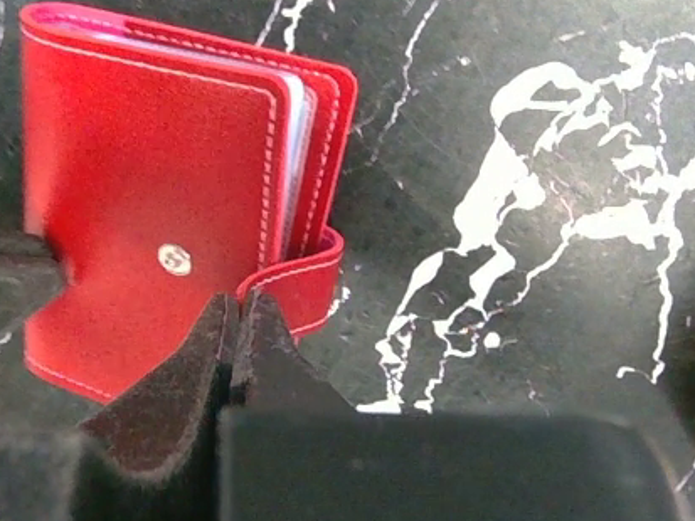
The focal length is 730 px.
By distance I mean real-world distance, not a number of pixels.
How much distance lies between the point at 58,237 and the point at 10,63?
0.05 meters

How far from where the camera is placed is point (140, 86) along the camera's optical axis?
153 mm

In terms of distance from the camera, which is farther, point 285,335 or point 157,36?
point 157,36

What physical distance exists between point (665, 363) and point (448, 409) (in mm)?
58

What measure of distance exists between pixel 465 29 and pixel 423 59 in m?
0.01

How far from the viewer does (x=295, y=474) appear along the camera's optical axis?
32 millimetres

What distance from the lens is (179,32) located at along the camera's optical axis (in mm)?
164

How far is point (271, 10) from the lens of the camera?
0.546 ft

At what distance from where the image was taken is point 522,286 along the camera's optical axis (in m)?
0.19

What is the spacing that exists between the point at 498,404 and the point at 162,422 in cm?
14.8

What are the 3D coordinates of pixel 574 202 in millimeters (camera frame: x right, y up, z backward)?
(54, 14, -181)

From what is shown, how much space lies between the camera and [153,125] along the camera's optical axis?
0.515ft

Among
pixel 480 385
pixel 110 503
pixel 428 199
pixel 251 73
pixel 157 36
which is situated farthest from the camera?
pixel 480 385

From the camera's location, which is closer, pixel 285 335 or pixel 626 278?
pixel 285 335

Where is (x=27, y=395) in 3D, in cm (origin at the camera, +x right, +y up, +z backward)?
(-10.4, -4.4, -23.1)

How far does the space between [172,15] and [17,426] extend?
0.15 m

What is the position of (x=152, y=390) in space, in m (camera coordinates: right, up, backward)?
(-0.025, -0.016, -0.090)

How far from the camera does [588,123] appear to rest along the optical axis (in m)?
0.17

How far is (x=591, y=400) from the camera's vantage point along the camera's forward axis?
20.7 cm

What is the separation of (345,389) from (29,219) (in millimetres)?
100

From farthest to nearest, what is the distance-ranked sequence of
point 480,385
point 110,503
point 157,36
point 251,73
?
point 480,385
point 157,36
point 251,73
point 110,503

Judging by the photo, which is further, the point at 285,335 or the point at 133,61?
the point at 133,61

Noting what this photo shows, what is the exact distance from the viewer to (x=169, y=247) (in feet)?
0.57
